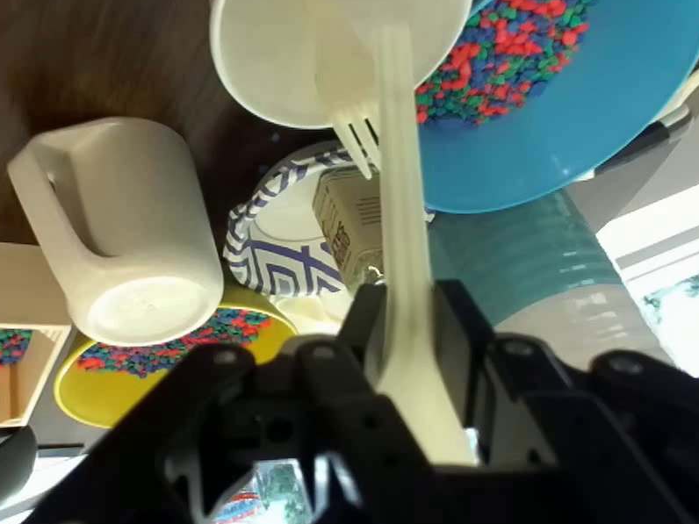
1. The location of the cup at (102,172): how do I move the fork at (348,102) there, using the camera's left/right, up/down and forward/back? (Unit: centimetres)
left 11.9 cm, down 1.4 cm, forward 10.4 cm
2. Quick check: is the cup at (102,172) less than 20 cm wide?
yes
